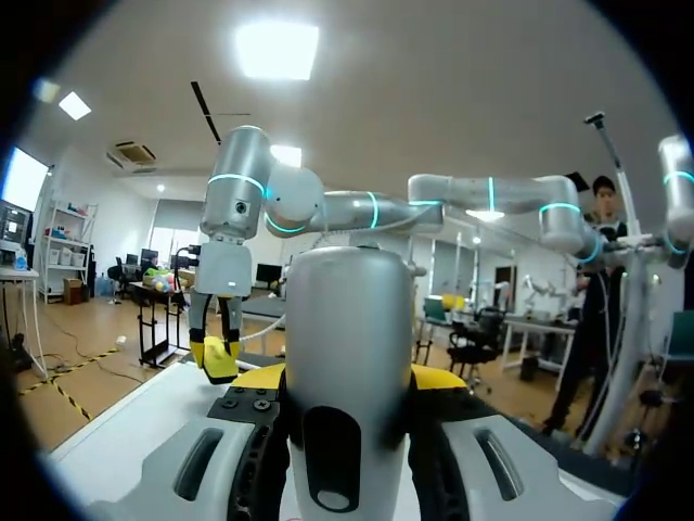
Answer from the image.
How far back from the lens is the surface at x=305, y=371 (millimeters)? 74 millimeters.
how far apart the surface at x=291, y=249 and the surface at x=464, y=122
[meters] About 3.961 meters, straight-line.
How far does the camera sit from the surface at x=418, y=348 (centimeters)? Roughly 237.9 centimeters.
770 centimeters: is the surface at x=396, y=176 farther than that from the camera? no
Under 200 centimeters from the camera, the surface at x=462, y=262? no
